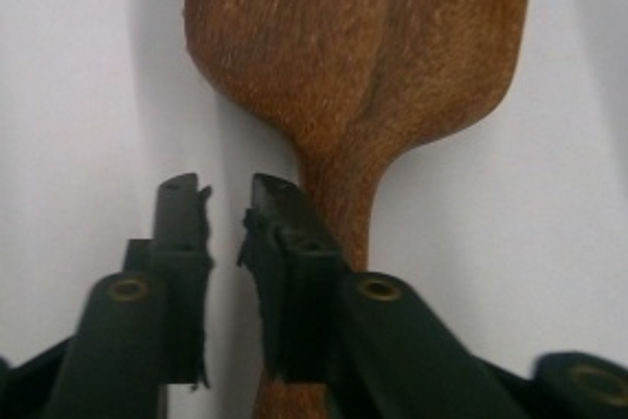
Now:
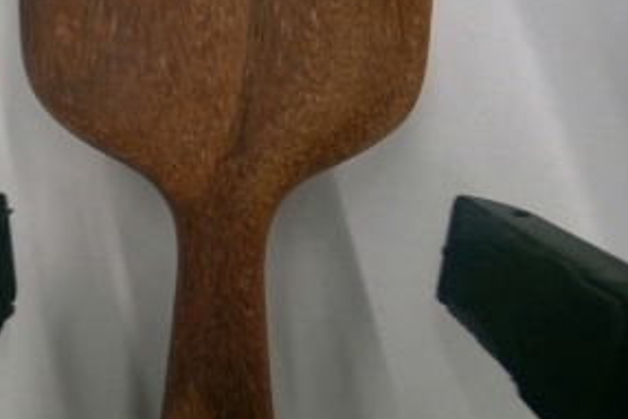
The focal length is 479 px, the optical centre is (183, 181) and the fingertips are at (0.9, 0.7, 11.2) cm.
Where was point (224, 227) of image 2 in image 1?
[347, 179]
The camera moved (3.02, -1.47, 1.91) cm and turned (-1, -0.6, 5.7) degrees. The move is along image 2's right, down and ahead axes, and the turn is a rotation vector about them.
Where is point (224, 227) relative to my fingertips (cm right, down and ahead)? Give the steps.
Match in image 1: (347, 179)
Lens distortion: small
With the camera's turn undone = (347, 179) rotated by (1, 0.6, -5.7) degrees = (351, 154)
Disparity in x = 351 - 224 = 127 px
Pixels from centre = 351 - 183 = 168 px
Depth = (focal length · move right - pixels from centre · move ahead) / disparity = (479 · 3.02 - 168 · 1.91) / 127 = (1446.58 - 320.88) / 127 = 1125.7 / 127 = 8.9 cm
Right of the camera = (x - centre x) · depth / focal length = (224 - 183) · 8.9 / 479 = 0.8 cm
Down from the camera = (y - centre y) · depth / focal length = (227 - 181) · 8.9 / 479 = 0.9 cm
Offset = (right, down, depth) - fingertips = (0.8, 0.9, 8.9) - (0.9, 0.7, 11.2) = (-0.1, 0.2, -2.3) cm
Would the fingertips close on that exact spot? yes
